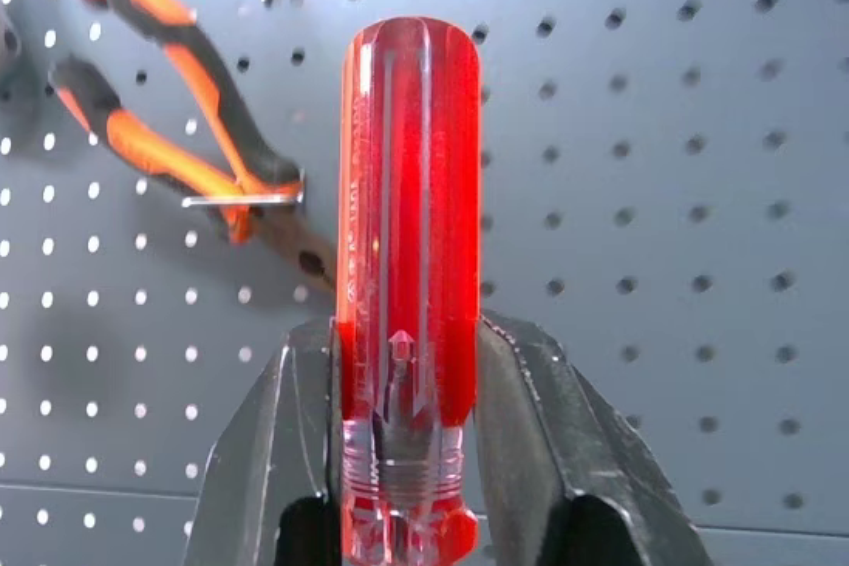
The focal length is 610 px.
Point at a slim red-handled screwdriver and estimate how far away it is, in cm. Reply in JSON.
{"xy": [410, 170], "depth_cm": 9.8}
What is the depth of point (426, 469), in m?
0.10
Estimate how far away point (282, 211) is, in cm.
24.3
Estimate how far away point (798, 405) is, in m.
0.20
